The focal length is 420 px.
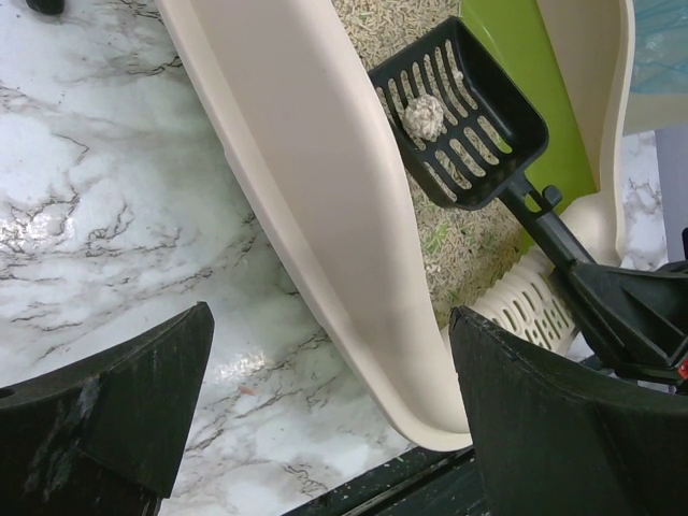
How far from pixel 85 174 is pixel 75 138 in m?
0.020

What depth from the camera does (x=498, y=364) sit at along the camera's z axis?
0.103 m

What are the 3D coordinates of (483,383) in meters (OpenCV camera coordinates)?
(0.037, 0.033, 0.114)

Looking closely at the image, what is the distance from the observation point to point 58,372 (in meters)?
0.088

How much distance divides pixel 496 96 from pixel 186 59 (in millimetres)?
217

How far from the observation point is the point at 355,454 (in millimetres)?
315

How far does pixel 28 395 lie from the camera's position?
0.074 metres

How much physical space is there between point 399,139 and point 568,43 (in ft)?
0.497

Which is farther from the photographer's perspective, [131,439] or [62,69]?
[62,69]

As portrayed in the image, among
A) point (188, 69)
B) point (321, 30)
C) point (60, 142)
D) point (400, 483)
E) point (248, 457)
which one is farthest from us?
point (400, 483)

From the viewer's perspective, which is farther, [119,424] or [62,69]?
[62,69]

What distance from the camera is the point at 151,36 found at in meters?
0.248

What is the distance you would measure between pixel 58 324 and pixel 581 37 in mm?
379

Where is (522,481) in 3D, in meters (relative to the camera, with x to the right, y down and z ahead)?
(0.038, 0.047, 0.090)

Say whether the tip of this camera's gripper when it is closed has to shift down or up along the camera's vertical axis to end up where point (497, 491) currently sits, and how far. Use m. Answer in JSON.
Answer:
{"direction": "down", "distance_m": 0.039}

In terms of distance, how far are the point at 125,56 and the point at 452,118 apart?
0.214 metres

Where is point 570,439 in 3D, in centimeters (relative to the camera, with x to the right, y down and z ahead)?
(3.8, 3.0, 7.1)

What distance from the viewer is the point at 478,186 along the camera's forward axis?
0.946 ft

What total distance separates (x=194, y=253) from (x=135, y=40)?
0.422ft

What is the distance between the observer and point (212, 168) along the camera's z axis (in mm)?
265

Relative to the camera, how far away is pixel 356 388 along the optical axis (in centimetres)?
31.7

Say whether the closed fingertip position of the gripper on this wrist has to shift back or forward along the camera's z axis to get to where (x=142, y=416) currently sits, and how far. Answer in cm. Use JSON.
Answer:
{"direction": "back", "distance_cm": 5.1}

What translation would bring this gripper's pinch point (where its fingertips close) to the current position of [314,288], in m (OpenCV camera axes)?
(-0.010, -0.006, 0.059)

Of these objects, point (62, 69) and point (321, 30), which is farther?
point (62, 69)

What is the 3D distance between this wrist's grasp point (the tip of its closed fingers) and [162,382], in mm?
59

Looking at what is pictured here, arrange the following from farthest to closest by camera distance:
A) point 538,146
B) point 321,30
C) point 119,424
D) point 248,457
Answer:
point 538,146, point 248,457, point 321,30, point 119,424

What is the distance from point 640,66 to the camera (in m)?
0.303
